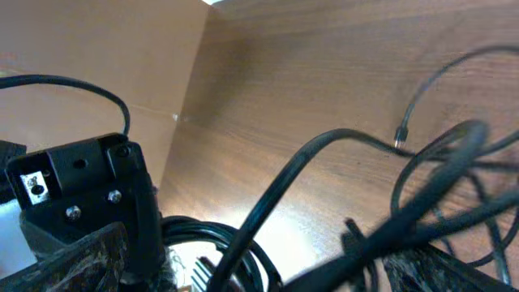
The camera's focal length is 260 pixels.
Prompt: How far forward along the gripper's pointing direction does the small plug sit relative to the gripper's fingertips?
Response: 29.3 cm

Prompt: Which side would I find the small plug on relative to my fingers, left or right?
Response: Right

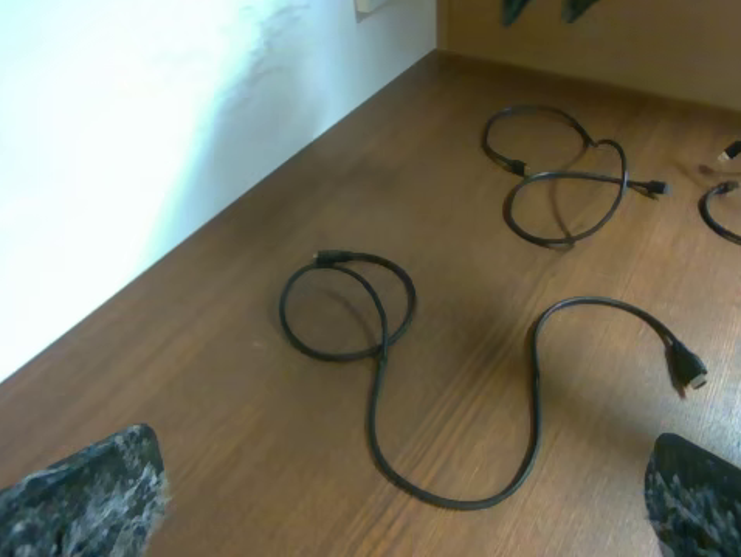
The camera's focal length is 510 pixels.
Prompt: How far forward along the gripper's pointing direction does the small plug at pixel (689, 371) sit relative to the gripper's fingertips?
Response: 30.6 cm

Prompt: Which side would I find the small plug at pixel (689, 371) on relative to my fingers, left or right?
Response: Right

